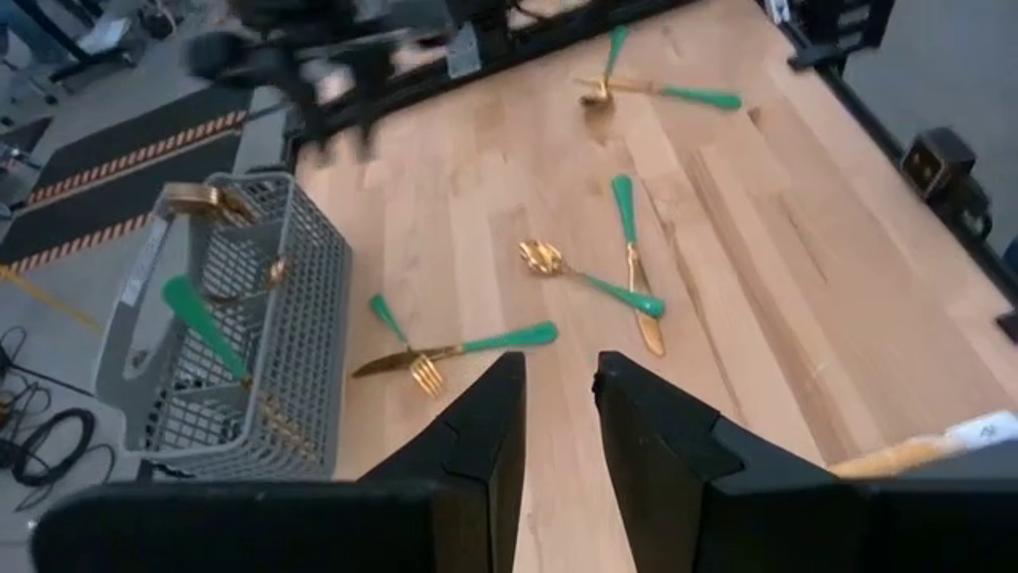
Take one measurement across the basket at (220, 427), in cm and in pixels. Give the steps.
Actual size ≈ 21.6 cm
Opposite edges: (112, 316), (344, 333)
Size in pixels = √((344 − 112)² + (333 − 316)²) = 233 px
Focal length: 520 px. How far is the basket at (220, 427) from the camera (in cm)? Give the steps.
Distance = focal length × actual size ÷ size in pixels = 520 × 21.6 ÷ 233 = 48.2 cm
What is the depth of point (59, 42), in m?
3.407
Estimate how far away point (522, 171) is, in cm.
65.3
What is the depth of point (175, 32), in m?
3.629
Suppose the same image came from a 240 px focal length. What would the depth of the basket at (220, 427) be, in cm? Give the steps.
Distance = focal length × actual size ÷ size in pixels = 240 × 21.6 ÷ 233 = 22.2 cm
